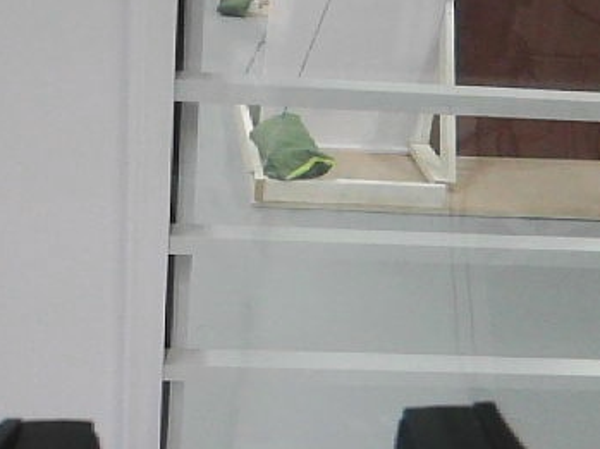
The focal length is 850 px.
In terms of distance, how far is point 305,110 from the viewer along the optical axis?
0.35 meters

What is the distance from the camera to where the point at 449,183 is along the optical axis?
39.0cm

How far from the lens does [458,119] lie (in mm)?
387

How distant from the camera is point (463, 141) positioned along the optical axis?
0.39m

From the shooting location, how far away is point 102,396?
1.285ft

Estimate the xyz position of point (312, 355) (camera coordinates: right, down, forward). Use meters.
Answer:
(0.006, 0.061, 0.394)

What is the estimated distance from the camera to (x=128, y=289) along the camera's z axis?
36.6cm

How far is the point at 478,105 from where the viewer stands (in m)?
0.39

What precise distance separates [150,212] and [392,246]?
0.368 ft

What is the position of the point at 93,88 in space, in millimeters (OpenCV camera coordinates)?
(-78, -52, 323)

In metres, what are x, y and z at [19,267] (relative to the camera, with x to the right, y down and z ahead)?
(-0.118, 0.018, 0.355)

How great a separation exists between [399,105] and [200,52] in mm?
92

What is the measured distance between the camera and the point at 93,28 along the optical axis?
31.3 cm

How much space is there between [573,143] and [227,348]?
0.18 meters

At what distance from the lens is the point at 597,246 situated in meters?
0.37

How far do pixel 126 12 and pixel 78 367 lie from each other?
16.2 cm

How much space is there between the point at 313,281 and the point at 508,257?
0.305ft

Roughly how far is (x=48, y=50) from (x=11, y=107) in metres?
0.03
